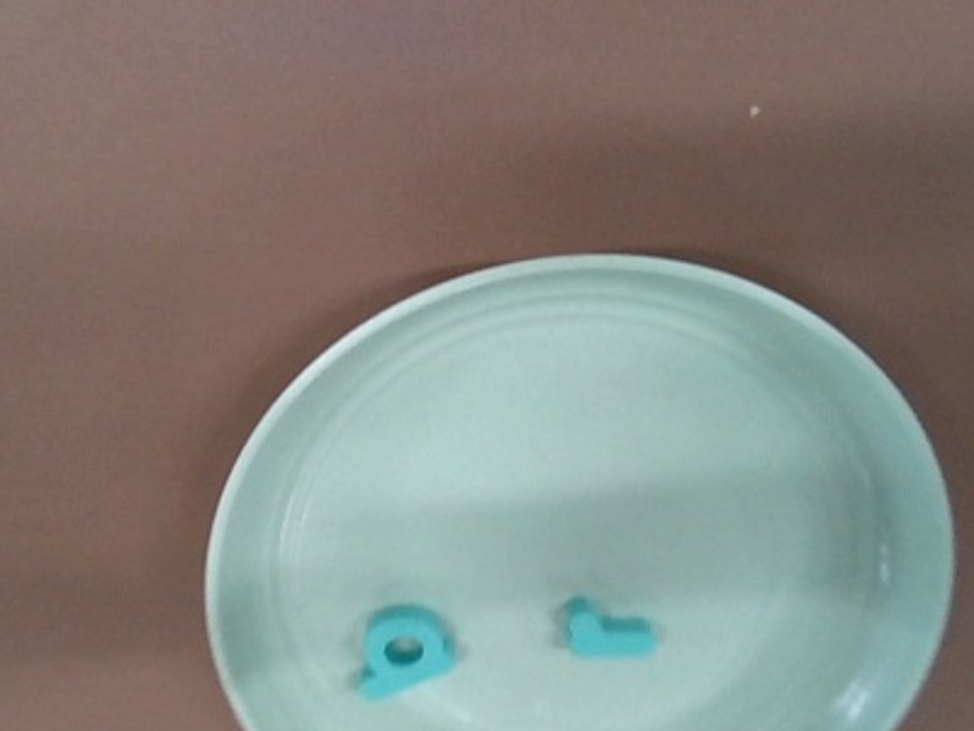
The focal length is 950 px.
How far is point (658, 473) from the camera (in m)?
0.258
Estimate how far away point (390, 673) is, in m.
0.280
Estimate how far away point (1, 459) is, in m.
0.268
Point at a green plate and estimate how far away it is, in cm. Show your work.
Location: (622, 388)
Opposite edges: (205, 573), (953, 573)
Span in pixels = 953 − 205 = 748 px
Physical span ≈ 19.5 cm
Depth = focal length × physical span / span in pixels = 950 × 19.5 / 748 = 24.8 cm
